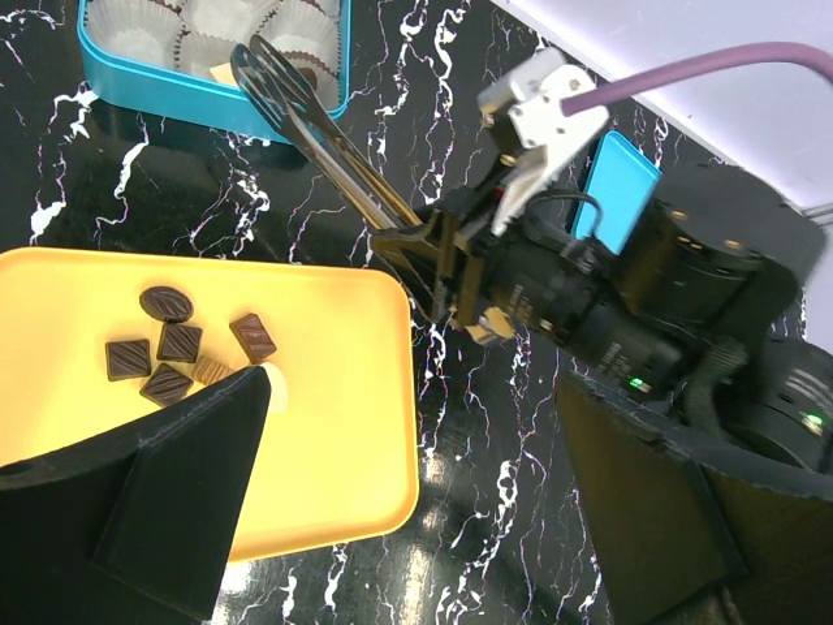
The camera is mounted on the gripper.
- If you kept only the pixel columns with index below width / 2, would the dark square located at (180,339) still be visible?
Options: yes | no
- yes
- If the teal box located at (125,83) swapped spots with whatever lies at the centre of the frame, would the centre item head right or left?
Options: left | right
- left
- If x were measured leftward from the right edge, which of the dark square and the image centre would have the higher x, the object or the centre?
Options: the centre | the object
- the object
